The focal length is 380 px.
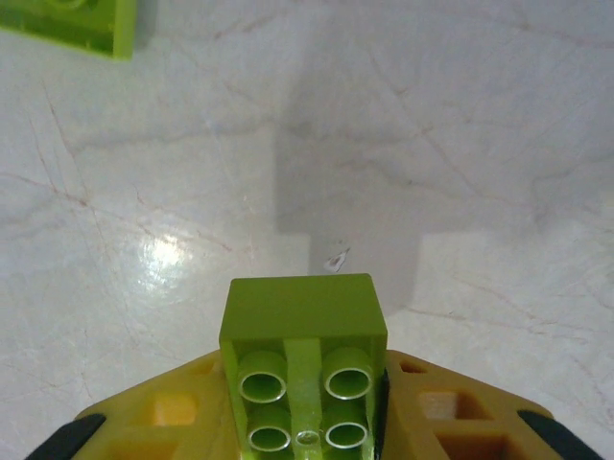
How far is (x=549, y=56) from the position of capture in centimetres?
11.1

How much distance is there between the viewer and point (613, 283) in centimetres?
14.1

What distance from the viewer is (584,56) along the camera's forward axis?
0.11 metres

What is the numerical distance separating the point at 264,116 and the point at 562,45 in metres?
0.09

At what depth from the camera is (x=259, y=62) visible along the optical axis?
111 millimetres

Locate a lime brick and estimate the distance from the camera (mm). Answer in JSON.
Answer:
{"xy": [302, 332], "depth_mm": 72}

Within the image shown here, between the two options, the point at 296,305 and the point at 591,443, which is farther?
the point at 591,443

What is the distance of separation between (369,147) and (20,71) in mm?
107

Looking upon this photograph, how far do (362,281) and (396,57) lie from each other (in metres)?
0.07

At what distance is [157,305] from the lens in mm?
142

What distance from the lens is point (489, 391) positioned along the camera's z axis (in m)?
0.07

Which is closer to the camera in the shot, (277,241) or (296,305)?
(296,305)

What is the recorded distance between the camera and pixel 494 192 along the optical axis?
12.7 centimetres

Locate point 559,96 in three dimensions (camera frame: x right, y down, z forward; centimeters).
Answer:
(7.9, -4.2, 11.5)

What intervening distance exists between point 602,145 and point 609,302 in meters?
0.06

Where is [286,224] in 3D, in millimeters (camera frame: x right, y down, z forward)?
(-6, -2, 130)

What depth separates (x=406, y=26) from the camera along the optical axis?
108 mm

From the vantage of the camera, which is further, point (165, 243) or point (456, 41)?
point (165, 243)
